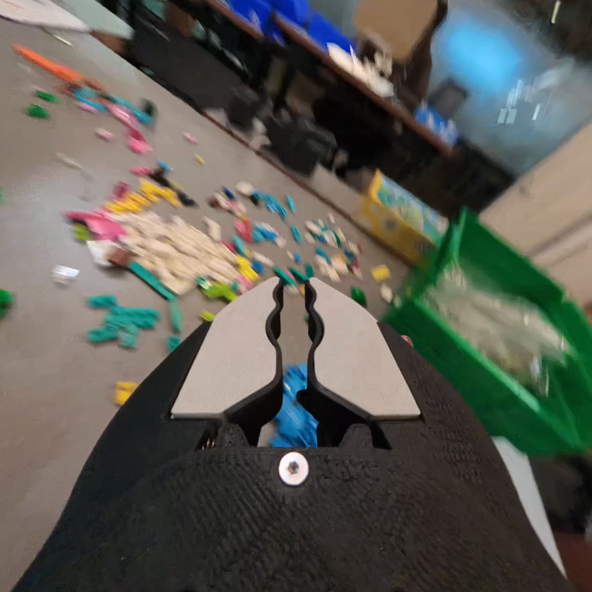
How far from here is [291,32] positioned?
1312 mm

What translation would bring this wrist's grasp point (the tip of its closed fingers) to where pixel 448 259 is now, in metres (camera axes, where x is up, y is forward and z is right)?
(0.028, 0.101, 0.151)

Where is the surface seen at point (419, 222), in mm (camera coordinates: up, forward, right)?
(147, 494, 245)

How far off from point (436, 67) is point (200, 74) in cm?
346.0

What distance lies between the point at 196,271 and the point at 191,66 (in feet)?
1.878

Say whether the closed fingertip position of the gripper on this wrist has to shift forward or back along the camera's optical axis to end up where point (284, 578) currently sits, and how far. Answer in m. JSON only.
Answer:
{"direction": "back", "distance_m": 0.107}

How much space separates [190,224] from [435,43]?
151.10 inches

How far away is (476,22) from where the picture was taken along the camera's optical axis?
247.8 cm

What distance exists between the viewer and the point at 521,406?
23.9 cm

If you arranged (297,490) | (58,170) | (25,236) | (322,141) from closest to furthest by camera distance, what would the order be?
(297,490), (25,236), (58,170), (322,141)

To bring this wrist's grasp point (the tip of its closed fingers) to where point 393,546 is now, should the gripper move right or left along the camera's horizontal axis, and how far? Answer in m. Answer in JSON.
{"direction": "right", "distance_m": 0.016}

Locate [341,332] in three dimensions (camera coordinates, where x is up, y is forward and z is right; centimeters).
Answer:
(-1.3, 9.0, 1.6)

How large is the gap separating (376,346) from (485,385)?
0.798ft

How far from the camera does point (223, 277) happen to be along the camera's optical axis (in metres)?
0.252

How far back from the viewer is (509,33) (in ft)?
8.052

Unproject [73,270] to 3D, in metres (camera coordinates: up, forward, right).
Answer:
(0.020, 0.193, -0.173)

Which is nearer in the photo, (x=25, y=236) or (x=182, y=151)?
(x=25, y=236)

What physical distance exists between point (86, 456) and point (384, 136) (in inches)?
70.62

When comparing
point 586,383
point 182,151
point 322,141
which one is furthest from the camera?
point 322,141

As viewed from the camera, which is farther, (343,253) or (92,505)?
(343,253)

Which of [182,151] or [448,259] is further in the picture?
[182,151]

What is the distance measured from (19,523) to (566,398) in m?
0.452

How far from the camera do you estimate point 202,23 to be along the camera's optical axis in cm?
145.4

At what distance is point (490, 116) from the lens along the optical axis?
283.8 cm

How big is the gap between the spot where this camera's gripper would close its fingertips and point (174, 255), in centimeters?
14.8

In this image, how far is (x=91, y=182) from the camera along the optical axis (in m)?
0.253

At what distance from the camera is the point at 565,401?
0.887ft
